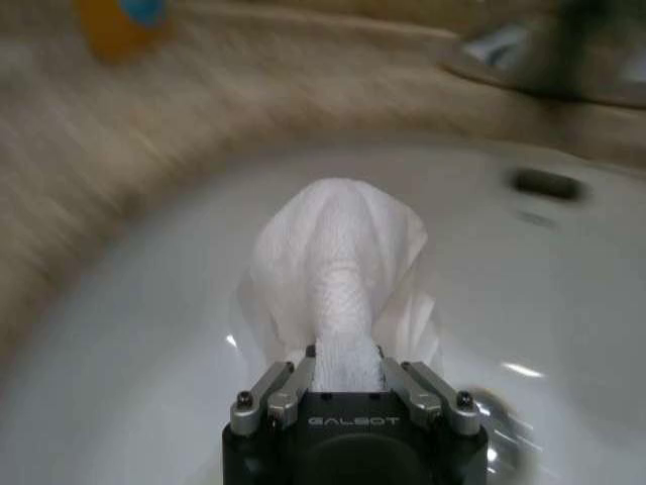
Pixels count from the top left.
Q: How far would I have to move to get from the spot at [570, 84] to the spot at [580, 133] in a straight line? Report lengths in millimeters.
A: Around 25 mm.
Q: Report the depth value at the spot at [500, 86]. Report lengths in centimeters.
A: Around 22.7 cm.
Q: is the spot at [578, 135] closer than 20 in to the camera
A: Yes.
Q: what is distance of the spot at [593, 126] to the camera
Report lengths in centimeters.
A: Around 20.9 cm.
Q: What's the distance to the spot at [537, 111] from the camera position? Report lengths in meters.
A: Around 0.221 m.
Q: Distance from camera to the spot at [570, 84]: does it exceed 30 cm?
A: No.
